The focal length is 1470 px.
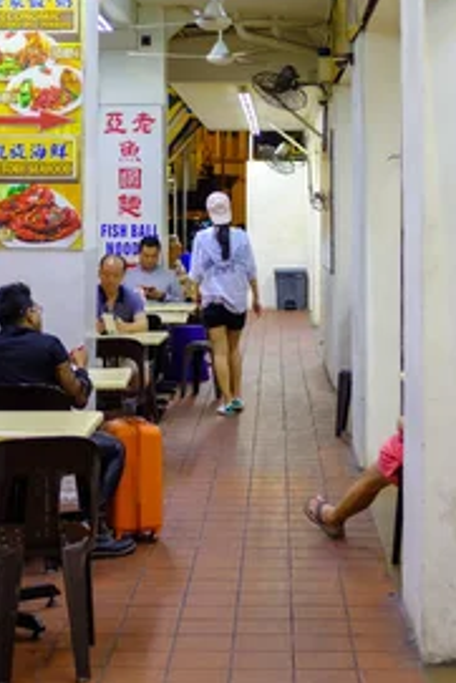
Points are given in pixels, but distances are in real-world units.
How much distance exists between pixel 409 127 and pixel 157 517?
272 centimetres

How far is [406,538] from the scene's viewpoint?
5.95 meters

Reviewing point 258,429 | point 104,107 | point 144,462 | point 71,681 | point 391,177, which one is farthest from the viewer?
point 104,107

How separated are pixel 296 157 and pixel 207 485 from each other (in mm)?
16565

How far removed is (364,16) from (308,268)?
59.3ft

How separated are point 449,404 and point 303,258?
871 inches

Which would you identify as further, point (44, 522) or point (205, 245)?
point (205, 245)

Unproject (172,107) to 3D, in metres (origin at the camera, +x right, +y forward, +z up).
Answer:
(-0.84, 22.12, 3.55)

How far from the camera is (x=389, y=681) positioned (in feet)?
17.3

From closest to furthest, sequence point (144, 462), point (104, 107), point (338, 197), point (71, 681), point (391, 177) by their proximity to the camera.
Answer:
1. point (71, 681)
2. point (144, 462)
3. point (391, 177)
4. point (338, 197)
5. point (104, 107)

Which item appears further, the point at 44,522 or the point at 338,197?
the point at 338,197

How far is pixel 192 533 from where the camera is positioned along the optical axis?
773 cm

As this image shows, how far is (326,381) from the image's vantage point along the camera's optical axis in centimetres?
1478

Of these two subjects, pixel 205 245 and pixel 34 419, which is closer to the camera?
pixel 34 419

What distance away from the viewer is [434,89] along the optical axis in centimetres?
527

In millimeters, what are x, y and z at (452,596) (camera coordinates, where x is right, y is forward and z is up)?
(814, 5418, -924)

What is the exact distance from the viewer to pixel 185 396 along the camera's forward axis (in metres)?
13.4

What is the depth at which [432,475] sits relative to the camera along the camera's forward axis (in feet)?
17.8

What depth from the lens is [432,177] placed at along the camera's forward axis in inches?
209

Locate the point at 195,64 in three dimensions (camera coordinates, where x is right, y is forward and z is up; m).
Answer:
(-0.44, 19.80, 3.76)

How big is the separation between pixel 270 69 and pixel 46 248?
34.6ft

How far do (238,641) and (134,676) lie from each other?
593 mm

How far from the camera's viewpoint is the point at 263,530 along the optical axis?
7796 mm
